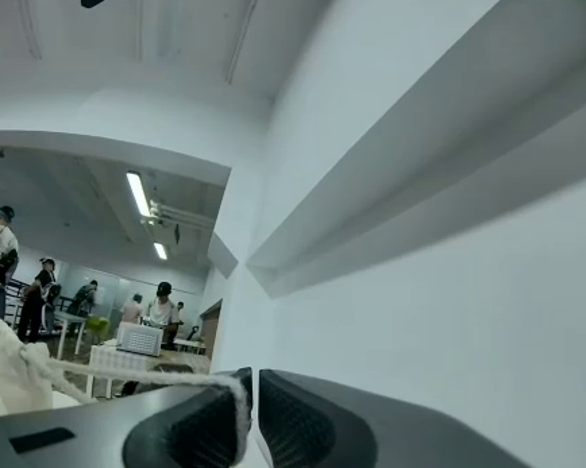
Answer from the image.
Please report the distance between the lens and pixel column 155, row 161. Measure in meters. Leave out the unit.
1.215
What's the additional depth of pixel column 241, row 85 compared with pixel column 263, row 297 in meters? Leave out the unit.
0.778
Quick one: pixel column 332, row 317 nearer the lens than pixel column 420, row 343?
nope
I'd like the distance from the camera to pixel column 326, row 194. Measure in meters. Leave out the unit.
0.494
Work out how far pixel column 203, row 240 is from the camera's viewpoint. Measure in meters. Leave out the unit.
4.750
